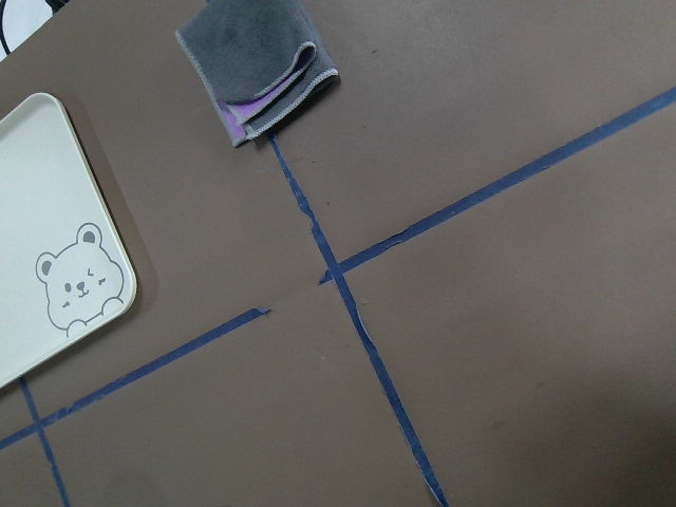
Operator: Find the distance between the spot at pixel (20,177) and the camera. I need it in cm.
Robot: About 55.7 cm.
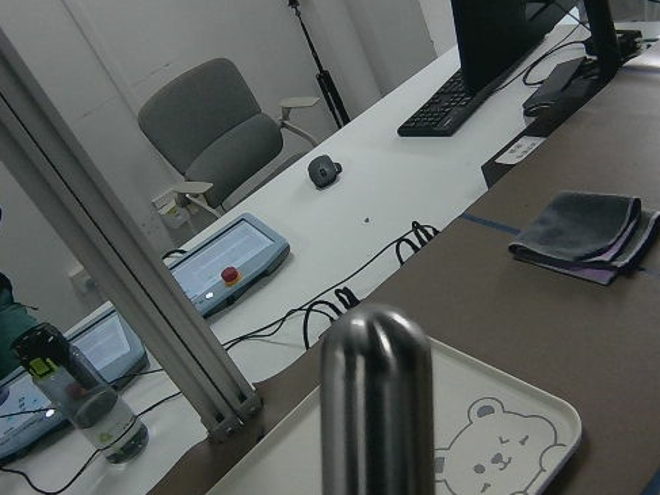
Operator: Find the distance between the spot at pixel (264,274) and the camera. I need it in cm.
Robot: About 114.3 cm.
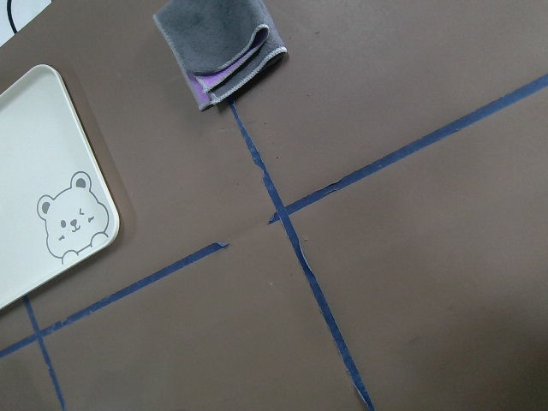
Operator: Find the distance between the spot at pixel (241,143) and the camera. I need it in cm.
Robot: About 44.8 cm.
